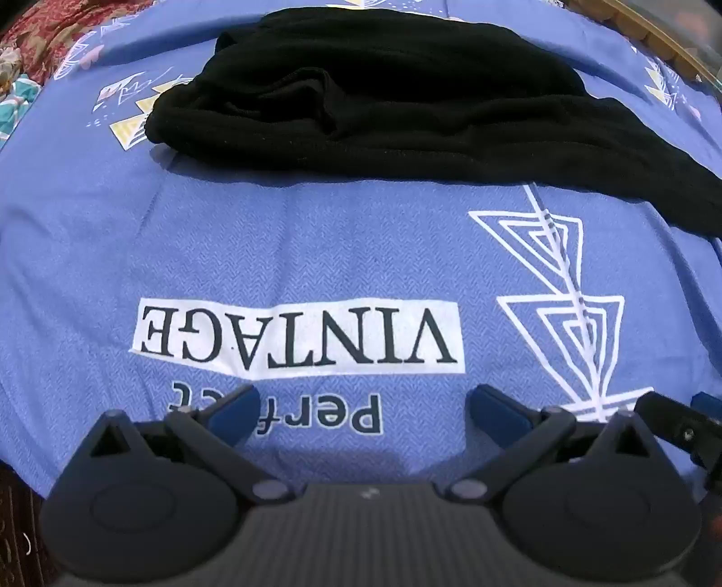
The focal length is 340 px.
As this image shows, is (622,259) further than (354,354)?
Yes

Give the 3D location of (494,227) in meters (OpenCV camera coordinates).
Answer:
(0.071, -0.045, 0.177)

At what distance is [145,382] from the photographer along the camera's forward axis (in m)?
0.127

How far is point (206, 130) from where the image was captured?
0.595ft

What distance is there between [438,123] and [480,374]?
0.590 feet

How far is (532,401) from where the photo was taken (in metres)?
0.134

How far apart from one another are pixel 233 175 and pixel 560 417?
0.210 metres

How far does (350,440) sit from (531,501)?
3.31 inches

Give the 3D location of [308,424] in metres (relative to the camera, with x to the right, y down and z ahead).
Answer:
(-0.024, 0.047, 0.126)

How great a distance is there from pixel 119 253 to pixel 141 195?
48 mm

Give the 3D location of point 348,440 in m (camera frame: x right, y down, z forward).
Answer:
(-0.008, 0.052, 0.124)

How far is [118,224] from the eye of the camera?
0.166 meters

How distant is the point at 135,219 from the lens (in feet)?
0.551

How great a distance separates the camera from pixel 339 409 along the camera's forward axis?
130 millimetres

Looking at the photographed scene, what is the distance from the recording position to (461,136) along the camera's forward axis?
212 mm

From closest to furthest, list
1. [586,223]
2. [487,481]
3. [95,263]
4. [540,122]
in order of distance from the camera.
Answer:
[487,481] → [95,263] → [586,223] → [540,122]

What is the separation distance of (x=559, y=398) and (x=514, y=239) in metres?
0.090

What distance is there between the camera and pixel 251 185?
0.179 metres

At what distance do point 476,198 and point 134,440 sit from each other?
202 millimetres

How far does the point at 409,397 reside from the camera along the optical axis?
133 millimetres

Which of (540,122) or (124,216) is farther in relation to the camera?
(540,122)

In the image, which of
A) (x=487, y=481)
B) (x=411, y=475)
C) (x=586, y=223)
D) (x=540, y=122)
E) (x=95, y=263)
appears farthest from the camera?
(x=540, y=122)

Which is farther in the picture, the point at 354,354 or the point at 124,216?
the point at 124,216
